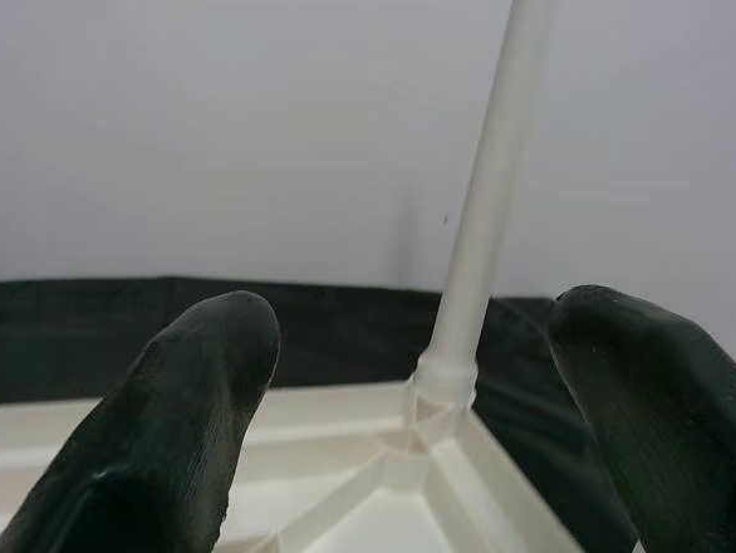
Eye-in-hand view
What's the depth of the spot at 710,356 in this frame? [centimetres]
6.9 centimetres.
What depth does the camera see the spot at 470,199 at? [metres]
0.323 metres.
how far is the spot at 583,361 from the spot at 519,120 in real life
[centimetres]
23.3 centimetres.
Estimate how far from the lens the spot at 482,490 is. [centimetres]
33.6 centimetres.
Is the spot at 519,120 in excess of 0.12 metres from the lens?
Yes.
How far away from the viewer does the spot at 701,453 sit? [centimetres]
6.2 centimetres.
